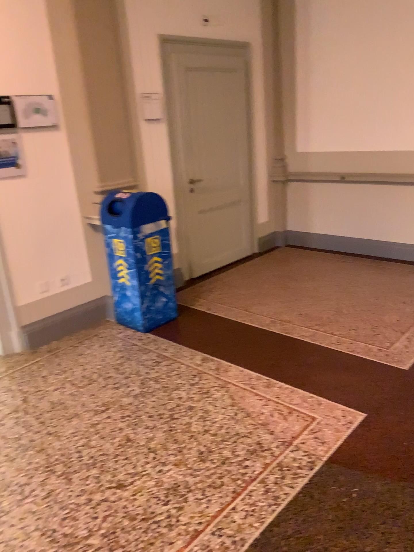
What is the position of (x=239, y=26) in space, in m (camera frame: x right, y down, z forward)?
(0.35, -2.58, 4.86)

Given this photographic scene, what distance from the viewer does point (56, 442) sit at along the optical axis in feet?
7.81

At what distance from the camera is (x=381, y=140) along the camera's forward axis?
180 inches

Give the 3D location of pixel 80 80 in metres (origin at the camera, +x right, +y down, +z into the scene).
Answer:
(-0.96, -1.44, 3.47)

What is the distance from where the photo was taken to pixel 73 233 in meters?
3.69

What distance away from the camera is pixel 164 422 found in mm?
2477

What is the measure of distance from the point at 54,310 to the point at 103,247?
2.14ft

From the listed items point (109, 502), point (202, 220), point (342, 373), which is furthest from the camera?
point (202, 220)

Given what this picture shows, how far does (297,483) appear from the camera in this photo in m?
2.00

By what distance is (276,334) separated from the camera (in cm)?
338

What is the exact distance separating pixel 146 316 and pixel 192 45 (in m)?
2.59

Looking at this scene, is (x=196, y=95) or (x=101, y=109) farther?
(x=196, y=95)

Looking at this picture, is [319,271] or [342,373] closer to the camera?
[342,373]

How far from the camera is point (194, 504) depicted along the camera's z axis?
76.1 inches

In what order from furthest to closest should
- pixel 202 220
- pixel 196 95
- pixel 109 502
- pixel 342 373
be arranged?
pixel 202 220 > pixel 196 95 > pixel 342 373 > pixel 109 502

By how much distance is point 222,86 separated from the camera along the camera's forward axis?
15.5ft

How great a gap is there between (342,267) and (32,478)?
3.52 metres

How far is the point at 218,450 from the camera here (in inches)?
88.2

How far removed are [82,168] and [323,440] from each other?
2647 millimetres

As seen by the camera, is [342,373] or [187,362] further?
[187,362]

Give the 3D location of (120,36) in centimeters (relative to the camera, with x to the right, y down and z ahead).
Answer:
(-68, -187, 369)

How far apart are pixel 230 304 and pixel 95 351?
124cm

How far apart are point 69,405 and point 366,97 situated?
13.0 ft
